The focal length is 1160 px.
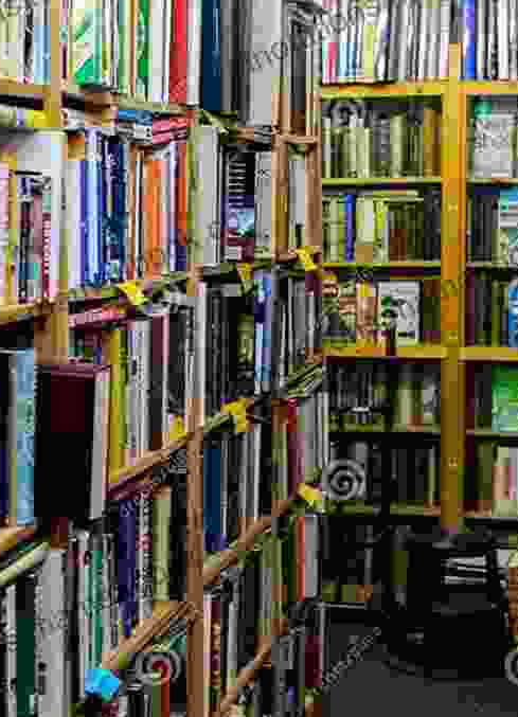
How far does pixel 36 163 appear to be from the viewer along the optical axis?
1824 mm

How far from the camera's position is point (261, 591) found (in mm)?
3290

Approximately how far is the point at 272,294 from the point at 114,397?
3.60ft

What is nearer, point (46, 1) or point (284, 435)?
point (46, 1)

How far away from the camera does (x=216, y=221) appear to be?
275cm

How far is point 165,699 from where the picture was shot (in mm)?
2528

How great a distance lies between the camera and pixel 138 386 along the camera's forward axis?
231 centimetres

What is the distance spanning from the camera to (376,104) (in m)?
4.99

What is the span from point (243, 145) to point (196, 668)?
1334 mm

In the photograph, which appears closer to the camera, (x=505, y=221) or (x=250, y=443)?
(x=250, y=443)

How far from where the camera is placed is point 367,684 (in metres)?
4.31

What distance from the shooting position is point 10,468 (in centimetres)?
176

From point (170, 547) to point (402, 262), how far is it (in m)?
2.66

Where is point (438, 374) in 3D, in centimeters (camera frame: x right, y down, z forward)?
(76, 7, 495)

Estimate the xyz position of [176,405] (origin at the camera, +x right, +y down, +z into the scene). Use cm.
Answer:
(-18, 10, 253)

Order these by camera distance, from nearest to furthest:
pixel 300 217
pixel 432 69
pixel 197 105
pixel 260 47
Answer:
pixel 197 105, pixel 260 47, pixel 300 217, pixel 432 69

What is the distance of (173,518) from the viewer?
255 cm

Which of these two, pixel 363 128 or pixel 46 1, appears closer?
pixel 46 1

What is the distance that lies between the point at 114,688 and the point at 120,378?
57cm

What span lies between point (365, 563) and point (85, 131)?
132 inches

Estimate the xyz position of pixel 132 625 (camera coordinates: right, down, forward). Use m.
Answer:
(-0.26, 0.54, 2.36)

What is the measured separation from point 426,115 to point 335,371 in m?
1.15

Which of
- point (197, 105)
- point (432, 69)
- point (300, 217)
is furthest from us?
point (432, 69)
